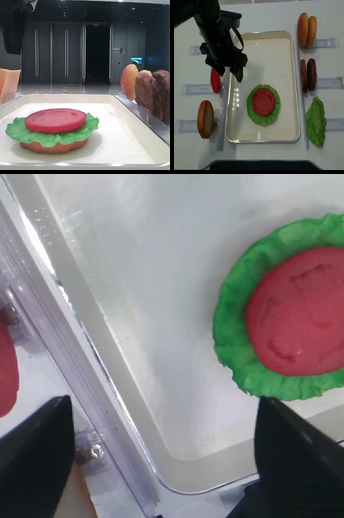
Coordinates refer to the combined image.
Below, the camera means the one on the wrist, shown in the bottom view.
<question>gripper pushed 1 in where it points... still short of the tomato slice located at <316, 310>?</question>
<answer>Yes</answer>
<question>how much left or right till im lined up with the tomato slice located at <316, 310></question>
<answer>Probably 8.7 cm right.</answer>
